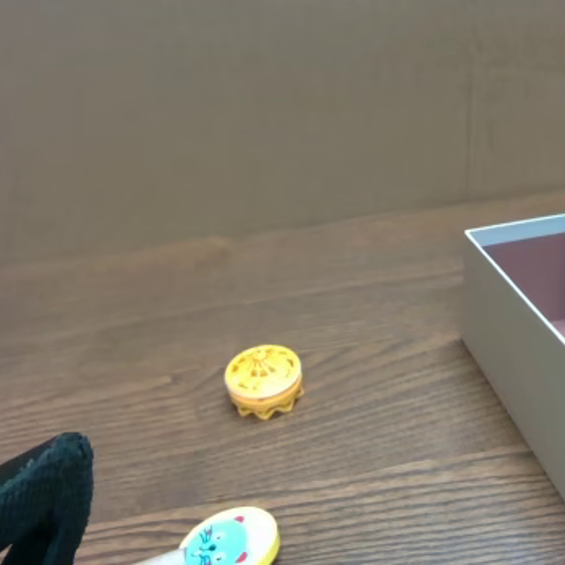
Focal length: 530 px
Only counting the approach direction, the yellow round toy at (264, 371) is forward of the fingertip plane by 21cm.
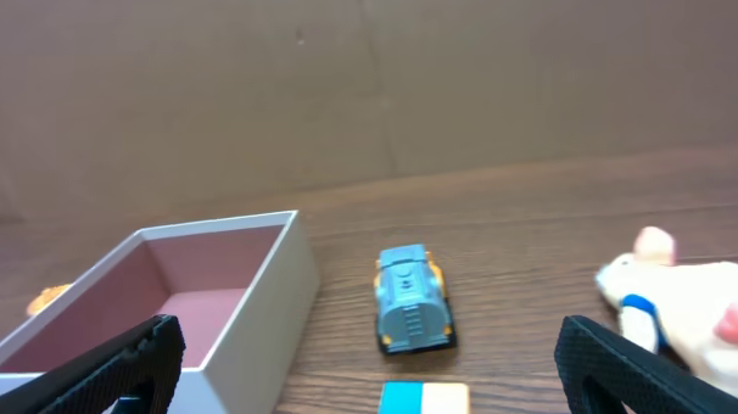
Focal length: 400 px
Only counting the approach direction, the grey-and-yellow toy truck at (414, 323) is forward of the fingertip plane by 15cm.
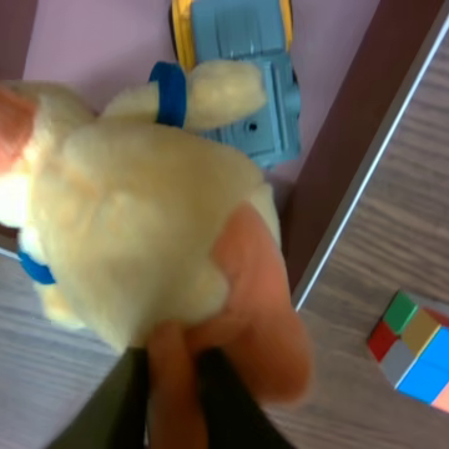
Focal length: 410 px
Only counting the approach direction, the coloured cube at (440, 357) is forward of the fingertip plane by 11cm.
